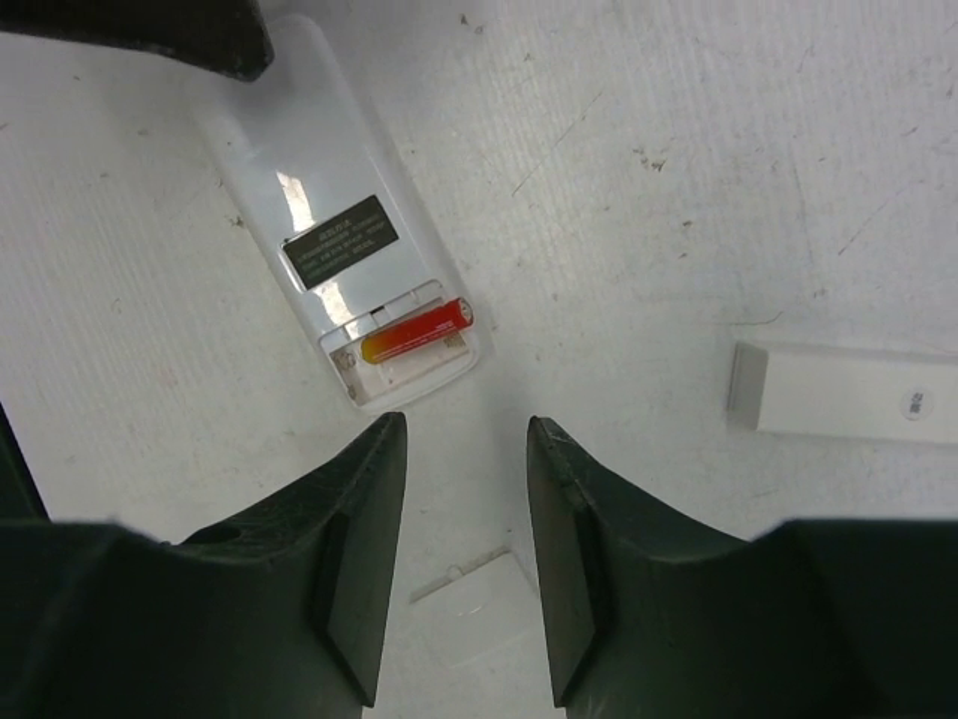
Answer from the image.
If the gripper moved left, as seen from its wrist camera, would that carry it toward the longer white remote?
No.

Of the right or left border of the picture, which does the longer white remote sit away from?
Left.

